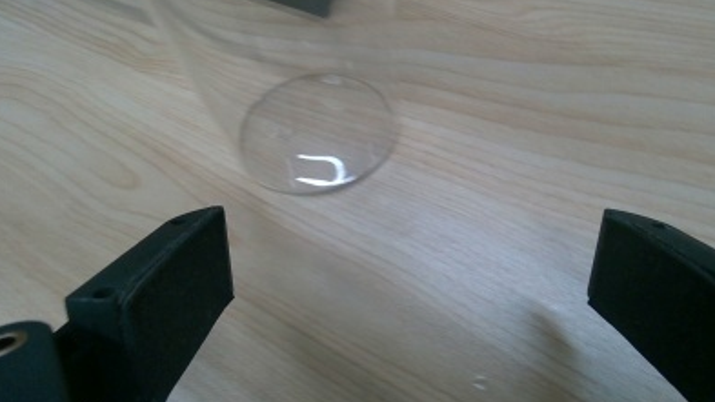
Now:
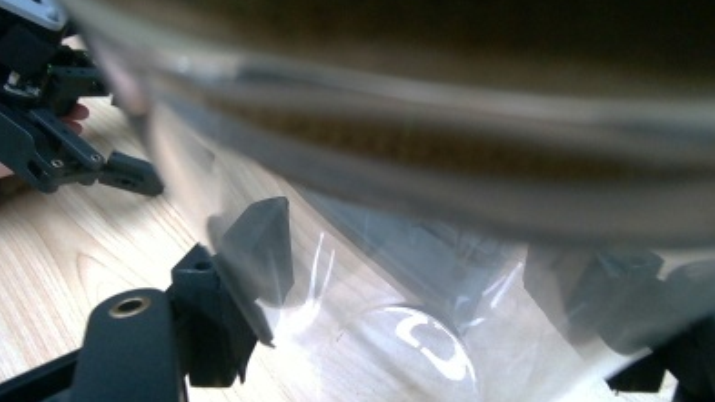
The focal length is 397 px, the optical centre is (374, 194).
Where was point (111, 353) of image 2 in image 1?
on the gripper
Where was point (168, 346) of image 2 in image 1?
on the gripper
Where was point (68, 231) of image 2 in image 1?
out of view
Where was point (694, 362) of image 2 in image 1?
on the gripper
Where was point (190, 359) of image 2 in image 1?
on the gripper
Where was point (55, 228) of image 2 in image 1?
out of view
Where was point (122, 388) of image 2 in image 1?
on the gripper
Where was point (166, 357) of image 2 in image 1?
on the gripper
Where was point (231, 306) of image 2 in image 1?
on the gripper
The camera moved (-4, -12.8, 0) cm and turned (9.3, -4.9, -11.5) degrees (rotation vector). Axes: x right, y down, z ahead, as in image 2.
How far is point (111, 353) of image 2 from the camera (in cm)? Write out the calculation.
Same point in image 1: it moves with the camera, so can't triangulate
Depth ≈ 5.5 cm
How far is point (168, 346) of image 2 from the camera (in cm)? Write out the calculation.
Same point in image 1: it moves with the camera, so can't triangulate
Depth ≈ 5.7 cm
